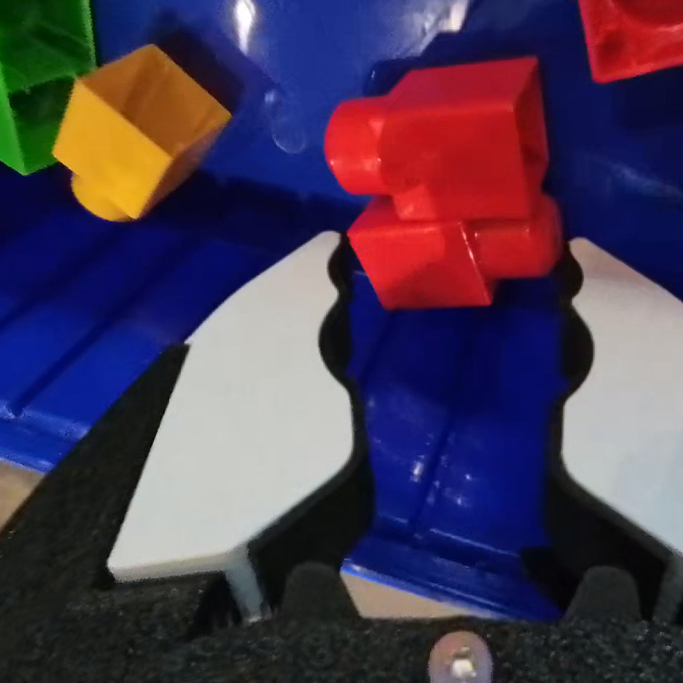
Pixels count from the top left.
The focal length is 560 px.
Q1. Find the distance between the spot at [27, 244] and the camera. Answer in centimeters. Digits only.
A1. 24.9

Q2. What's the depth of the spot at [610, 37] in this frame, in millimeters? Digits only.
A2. 91

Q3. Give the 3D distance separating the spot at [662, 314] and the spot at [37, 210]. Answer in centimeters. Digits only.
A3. 24.3

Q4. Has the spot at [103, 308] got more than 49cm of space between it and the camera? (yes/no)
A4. no

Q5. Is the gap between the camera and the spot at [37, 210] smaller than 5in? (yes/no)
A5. no

